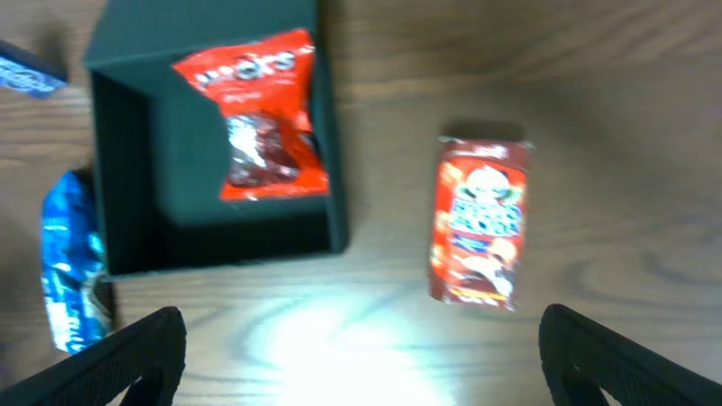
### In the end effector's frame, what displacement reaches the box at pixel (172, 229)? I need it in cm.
left 19.2, then down 11.1, then forward 25.5

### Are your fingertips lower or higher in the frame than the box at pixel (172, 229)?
Lower

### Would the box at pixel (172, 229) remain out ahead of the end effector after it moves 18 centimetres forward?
Yes

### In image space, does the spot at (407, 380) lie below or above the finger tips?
Below

